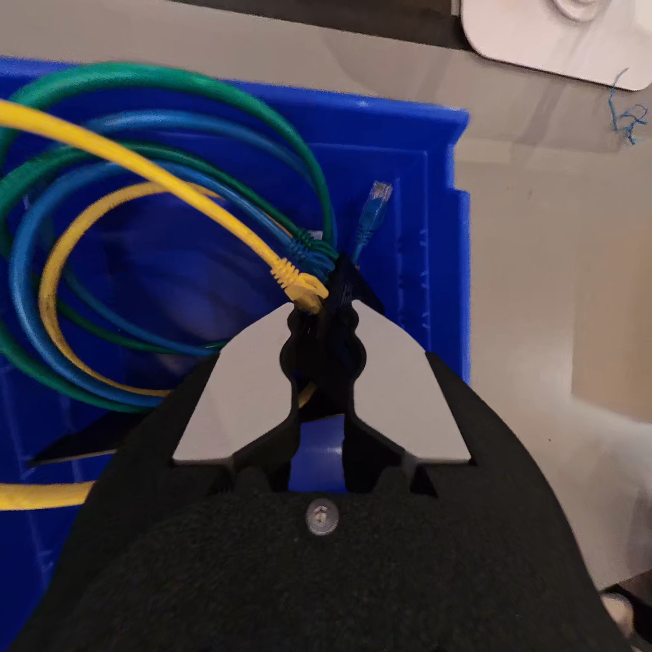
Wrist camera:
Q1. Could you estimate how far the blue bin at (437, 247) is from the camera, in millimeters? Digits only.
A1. 146

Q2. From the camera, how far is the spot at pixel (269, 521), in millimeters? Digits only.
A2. 48

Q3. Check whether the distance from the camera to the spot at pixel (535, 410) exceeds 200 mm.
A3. yep

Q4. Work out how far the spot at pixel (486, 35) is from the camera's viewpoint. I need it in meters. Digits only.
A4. 0.226

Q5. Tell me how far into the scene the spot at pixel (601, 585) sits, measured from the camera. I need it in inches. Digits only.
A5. 13.3

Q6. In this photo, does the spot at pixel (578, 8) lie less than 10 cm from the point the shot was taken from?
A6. nope

